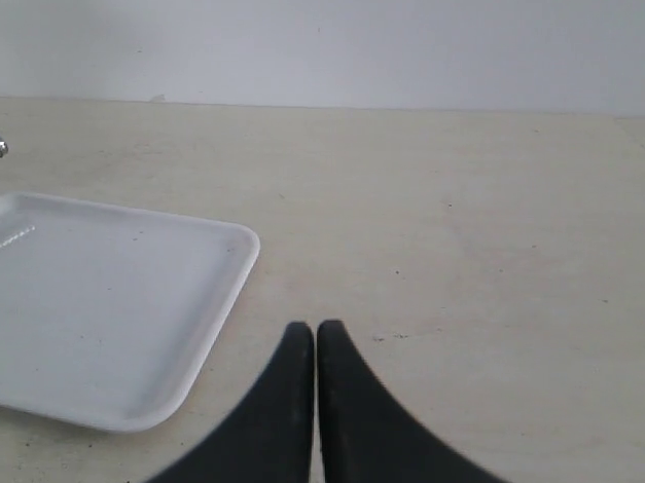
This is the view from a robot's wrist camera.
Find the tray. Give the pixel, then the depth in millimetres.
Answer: column 105, row 304, 368 millimeters
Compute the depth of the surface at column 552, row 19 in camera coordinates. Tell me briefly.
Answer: In this image, the depth of the surface at column 552, row 19 is roughly 575 millimeters.
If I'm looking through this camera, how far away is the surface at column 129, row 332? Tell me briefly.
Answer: The surface at column 129, row 332 has a depth from the camera of 348 millimeters.
